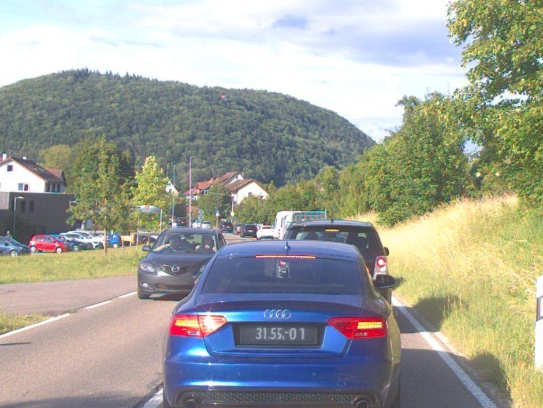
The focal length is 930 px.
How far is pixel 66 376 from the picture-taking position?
378 inches

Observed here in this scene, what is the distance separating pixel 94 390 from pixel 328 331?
10.5 feet

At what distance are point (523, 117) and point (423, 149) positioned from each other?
29148 mm

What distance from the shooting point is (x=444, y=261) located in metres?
28.7

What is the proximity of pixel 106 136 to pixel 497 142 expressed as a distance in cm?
3810

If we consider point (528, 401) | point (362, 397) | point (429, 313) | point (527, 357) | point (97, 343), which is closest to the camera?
point (362, 397)

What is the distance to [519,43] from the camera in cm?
2703

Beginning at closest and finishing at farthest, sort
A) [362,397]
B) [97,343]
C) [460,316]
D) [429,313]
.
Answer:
[362,397], [97,343], [460,316], [429,313]

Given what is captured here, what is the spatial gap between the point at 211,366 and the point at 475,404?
2.74 metres

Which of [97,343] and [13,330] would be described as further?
[13,330]

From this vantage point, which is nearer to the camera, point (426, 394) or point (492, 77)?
point (426, 394)

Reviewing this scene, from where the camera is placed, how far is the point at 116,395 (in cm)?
848

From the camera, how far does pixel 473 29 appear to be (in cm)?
2415

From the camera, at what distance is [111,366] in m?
10.2

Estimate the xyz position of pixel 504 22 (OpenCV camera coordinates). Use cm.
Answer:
(602, -448, 2381)

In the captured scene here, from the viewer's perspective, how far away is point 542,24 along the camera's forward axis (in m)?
22.7

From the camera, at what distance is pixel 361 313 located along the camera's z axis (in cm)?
651

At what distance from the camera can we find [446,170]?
5618 cm

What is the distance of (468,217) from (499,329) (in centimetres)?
2971

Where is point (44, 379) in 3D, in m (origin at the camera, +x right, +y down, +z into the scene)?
(-2.19, 1.63, 9.29)

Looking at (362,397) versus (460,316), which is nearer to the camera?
(362,397)

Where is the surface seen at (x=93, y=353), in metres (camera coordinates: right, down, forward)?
(-2.08, 1.68, 11.26)

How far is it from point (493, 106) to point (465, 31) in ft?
7.64
